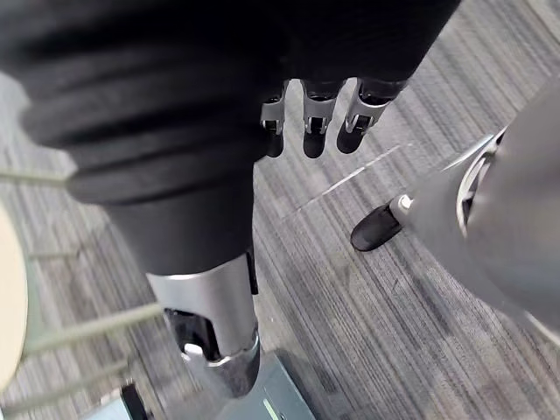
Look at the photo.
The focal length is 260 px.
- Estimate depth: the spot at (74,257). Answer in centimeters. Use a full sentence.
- The camera is separated from the spot at (74,257) by 95.4 centimeters.
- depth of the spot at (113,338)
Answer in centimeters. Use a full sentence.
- In camera coordinates, the spot at (113,338) has a depth of 88.3 centimeters.
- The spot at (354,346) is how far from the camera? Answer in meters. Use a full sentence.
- The spot at (354,346) sits 0.590 meters from the camera.
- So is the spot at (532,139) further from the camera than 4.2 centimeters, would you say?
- Yep.
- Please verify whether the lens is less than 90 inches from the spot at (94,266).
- Yep.
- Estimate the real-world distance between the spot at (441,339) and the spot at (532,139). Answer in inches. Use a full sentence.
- Measured point to point, the spot at (441,339) and the spot at (532,139) are 22.2 inches apart.
